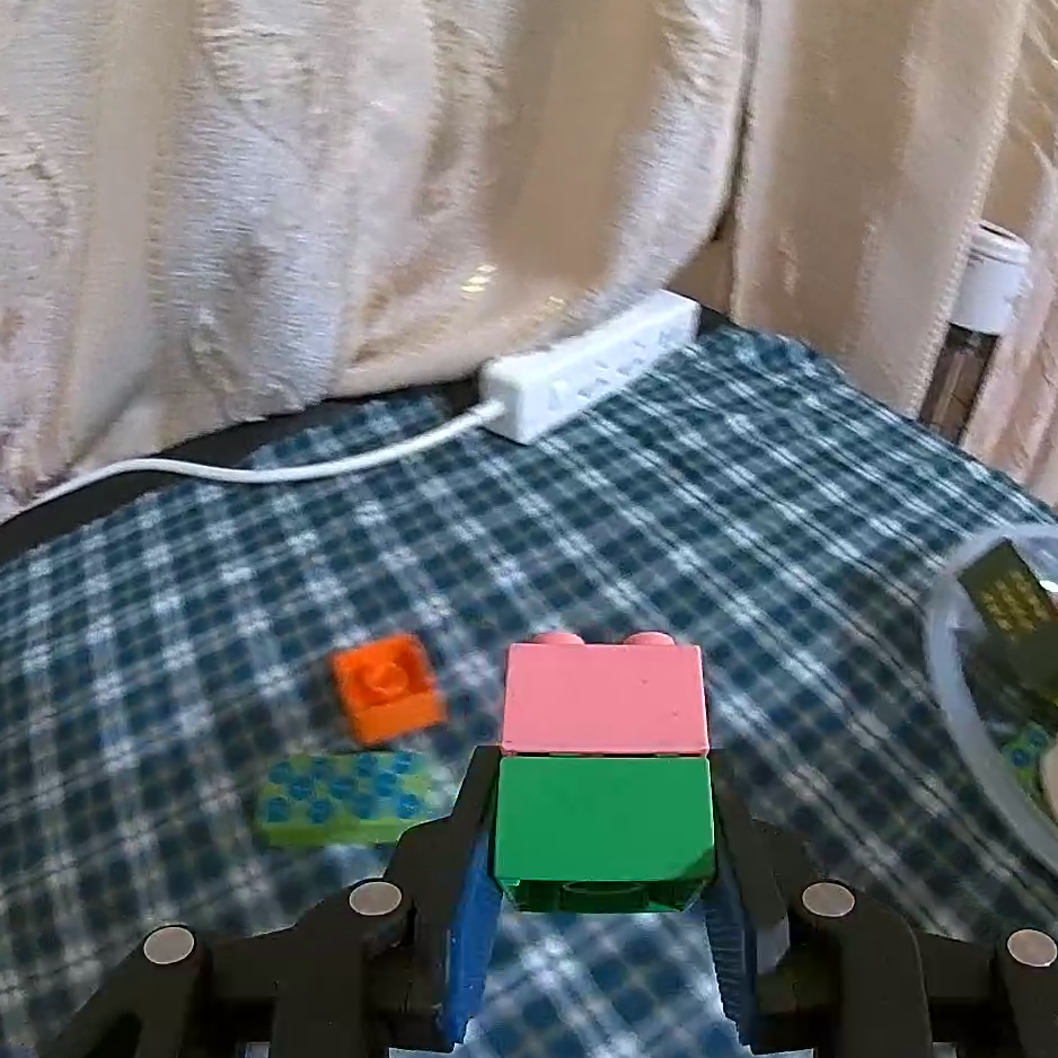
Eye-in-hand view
To get to the orange brick seen at [390, 698] in this view, which way must the pink brick seen at [572, 698] slide, left or right? Left.
I'm trying to figure out the layout here. Is the orange brick seen at [390, 698] on the left or the right of the green brick seen at [597, 836] in the photo? Left.
Moving the green brick seen at [597, 836] so it sits at the orange brick seen at [390, 698]: farther from the camera, or closer to the camera? Farther.
Moving the pink brick seen at [572, 698] so it sits at the orange brick seen at [390, 698]: farther from the camera, or closer to the camera? Farther.
